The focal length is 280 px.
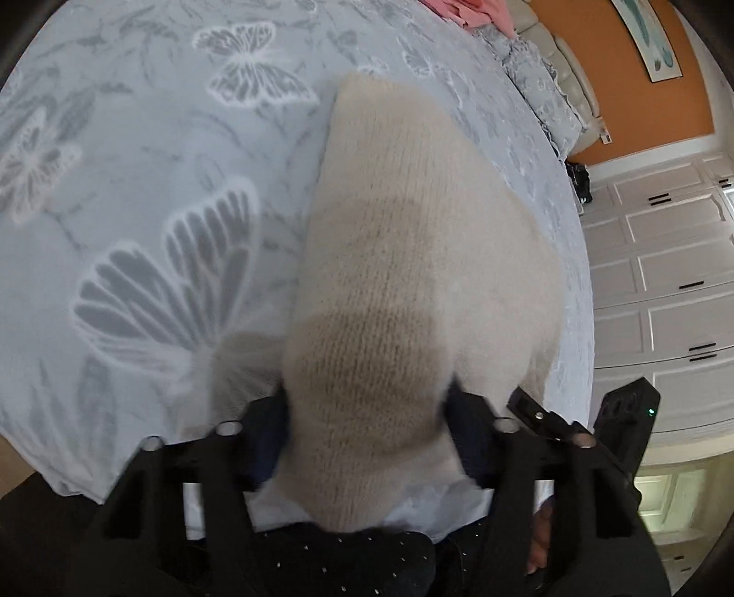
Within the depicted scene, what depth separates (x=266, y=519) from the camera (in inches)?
4.36

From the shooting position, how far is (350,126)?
14.2cm

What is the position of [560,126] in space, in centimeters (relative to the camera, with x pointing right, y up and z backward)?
(104.4, 92.1, -103.7)

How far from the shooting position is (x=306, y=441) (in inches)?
3.66

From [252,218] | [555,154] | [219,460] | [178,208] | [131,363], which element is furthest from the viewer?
[555,154]

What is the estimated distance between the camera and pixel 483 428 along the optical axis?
2.94 inches

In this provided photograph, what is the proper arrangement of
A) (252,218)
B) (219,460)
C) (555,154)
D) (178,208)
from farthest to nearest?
(555,154) → (252,218) → (178,208) → (219,460)

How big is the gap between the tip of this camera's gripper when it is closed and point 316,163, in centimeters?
12.7

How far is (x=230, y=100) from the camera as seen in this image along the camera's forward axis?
0.415 ft

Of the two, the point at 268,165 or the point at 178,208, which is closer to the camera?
the point at 178,208

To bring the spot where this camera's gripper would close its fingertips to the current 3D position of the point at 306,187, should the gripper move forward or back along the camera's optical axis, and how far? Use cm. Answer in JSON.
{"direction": "forward", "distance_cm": 2.4}

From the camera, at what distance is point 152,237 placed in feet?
0.325

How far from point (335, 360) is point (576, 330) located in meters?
0.752

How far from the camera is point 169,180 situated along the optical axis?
0.345 feet

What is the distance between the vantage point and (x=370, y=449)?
93 mm

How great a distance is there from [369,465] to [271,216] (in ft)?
0.413

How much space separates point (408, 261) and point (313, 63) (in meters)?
0.204

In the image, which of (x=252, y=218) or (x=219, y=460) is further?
(x=252, y=218)

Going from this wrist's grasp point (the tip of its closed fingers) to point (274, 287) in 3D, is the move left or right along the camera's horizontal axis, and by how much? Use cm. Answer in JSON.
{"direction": "left", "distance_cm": 4.5}

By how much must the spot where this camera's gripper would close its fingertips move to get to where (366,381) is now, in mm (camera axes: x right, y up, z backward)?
(0, 7, 39)

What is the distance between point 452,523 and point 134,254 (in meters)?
0.321

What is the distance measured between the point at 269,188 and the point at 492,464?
0.157 meters

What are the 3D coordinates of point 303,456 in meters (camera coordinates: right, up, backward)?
(-0.024, -0.060, -0.094)

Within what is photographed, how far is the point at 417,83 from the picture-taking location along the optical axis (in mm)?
271

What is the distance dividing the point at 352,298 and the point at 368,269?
1.2 centimetres

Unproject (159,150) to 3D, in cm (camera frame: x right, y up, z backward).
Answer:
(-10.5, 7.5, -10.1)

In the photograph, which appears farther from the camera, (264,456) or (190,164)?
(190,164)
